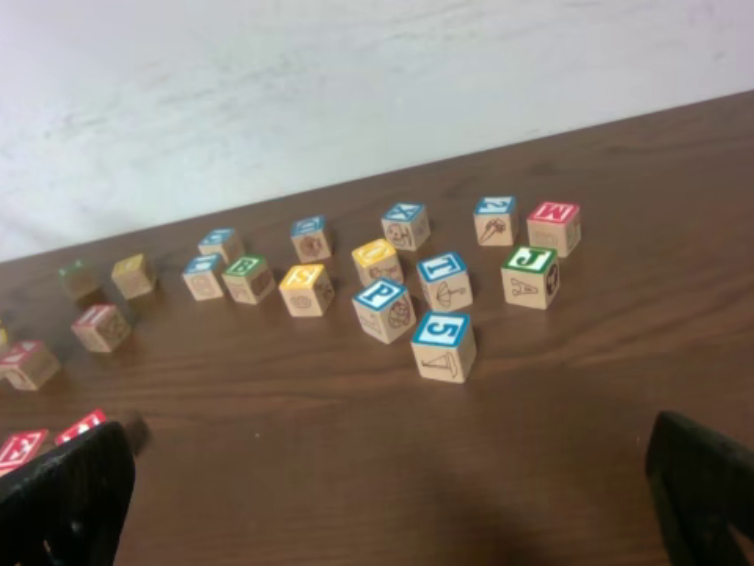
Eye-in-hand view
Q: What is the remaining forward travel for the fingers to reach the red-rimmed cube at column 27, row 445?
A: Approximately 17.3 cm.
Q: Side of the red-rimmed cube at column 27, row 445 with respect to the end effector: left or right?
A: Left.
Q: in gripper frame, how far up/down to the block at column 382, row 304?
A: 8.7 cm down.
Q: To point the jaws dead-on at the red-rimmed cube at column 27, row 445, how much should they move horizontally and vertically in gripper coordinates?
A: 22.4 cm left / 15.6 cm down.
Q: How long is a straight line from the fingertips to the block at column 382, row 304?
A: Approximately 25.1 cm.
